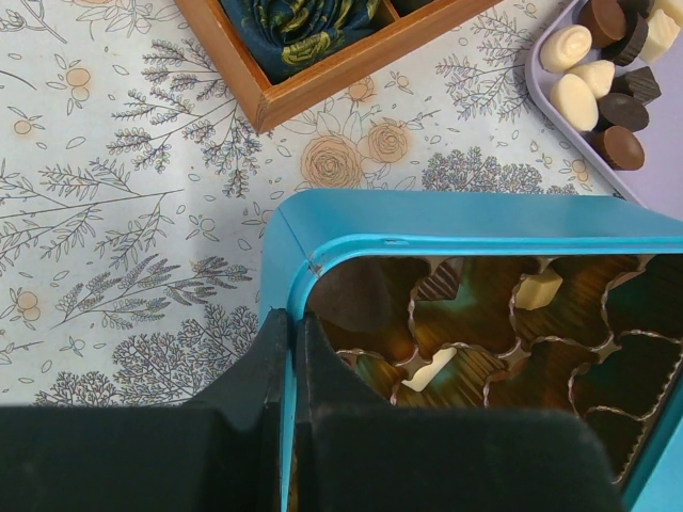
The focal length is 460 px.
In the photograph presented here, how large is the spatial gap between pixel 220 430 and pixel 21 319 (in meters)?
0.256

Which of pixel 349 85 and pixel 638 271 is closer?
pixel 638 271

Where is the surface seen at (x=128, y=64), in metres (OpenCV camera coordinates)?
(-0.125, -0.113, 0.259)

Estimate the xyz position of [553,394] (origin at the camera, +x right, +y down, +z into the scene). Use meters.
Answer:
(0.103, 0.067, 0.231)

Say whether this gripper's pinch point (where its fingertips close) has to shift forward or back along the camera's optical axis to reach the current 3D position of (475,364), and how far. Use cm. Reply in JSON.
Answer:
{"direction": "forward", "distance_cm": 7.4}

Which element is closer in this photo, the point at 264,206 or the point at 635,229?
the point at 635,229

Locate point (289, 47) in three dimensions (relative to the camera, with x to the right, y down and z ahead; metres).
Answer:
(-0.024, -0.097, 0.212)

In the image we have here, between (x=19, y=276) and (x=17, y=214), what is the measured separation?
1.34 inches

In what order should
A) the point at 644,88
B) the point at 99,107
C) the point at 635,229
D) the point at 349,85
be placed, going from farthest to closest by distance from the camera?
the point at 644,88
the point at 349,85
the point at 99,107
the point at 635,229

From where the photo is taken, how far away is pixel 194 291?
0.257 meters

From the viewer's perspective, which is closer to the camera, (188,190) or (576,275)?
(576,275)

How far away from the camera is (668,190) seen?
13.74 inches

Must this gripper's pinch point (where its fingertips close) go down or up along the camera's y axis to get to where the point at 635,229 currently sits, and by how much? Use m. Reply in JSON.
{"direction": "up", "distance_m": 0.030}

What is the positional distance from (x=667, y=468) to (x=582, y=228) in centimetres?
13.5

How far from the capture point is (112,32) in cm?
25.9

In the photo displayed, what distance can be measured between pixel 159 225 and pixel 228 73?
9.6 centimetres

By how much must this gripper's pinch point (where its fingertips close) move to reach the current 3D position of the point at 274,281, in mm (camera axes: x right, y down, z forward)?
(-8, -12, 10)

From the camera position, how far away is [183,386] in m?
0.250

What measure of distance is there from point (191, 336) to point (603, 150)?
0.954 feet

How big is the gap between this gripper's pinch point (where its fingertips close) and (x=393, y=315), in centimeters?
6.4

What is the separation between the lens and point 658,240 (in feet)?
0.573

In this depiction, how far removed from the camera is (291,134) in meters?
0.281

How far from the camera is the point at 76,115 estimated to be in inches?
9.79

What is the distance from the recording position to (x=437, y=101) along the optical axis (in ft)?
1.017

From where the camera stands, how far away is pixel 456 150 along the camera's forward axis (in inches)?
12.21

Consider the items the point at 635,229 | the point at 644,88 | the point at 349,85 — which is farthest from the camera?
the point at 644,88

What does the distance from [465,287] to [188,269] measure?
0.494 ft
